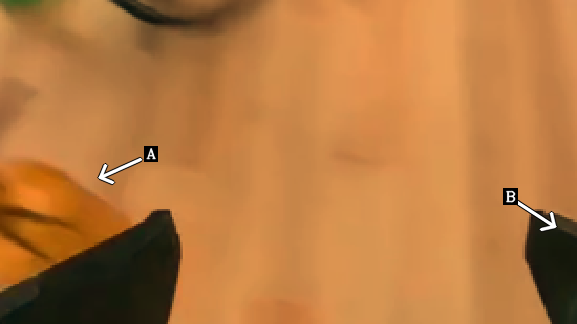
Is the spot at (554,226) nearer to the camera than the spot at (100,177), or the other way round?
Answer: the spot at (554,226)
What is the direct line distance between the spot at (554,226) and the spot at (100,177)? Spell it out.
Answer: thirty-one centimetres
